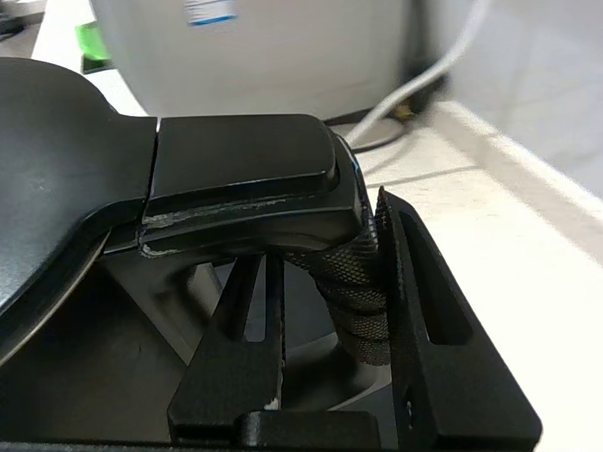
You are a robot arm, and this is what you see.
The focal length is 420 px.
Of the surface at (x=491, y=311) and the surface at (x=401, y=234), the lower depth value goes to the surface at (x=401, y=234).
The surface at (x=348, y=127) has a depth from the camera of 59.3 centimetres.
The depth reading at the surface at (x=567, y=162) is 40.7 centimetres.
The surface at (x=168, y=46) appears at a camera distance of 42.2 centimetres.
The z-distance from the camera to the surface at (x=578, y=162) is 39.4 centimetres.
